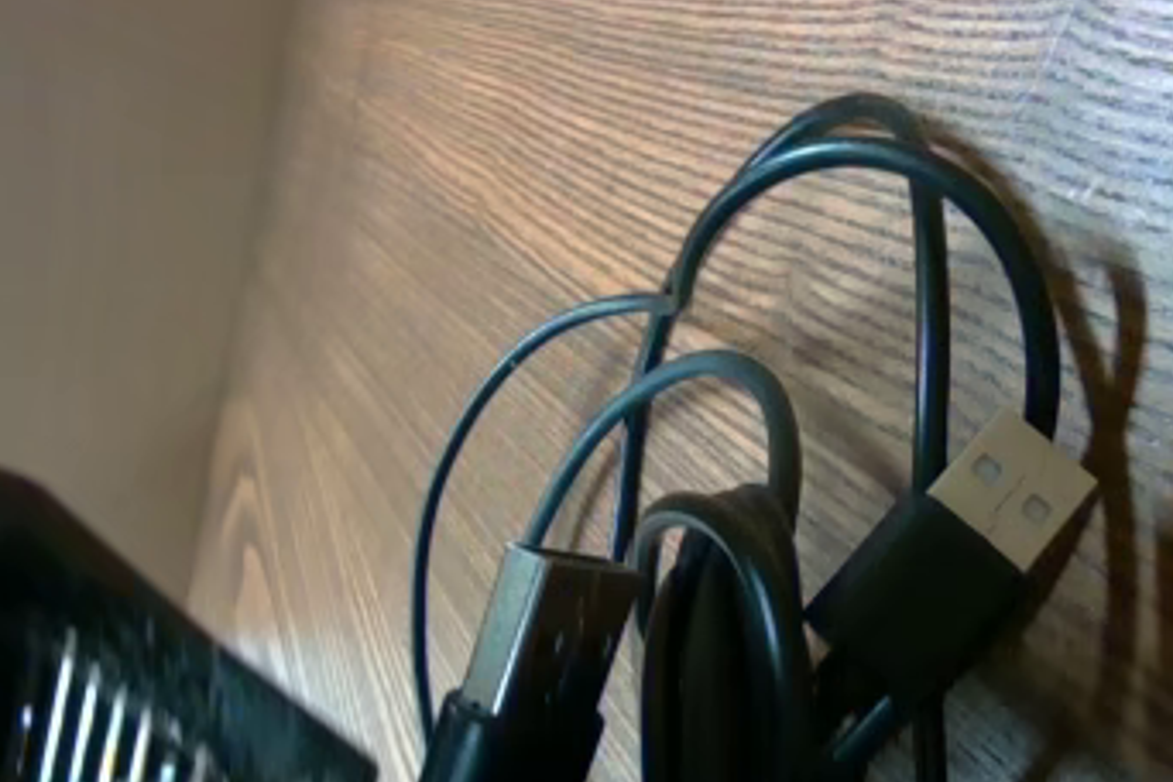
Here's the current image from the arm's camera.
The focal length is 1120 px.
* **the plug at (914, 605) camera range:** 10.3 cm
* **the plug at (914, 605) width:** 1.4 cm
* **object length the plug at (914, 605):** 2.8 cm
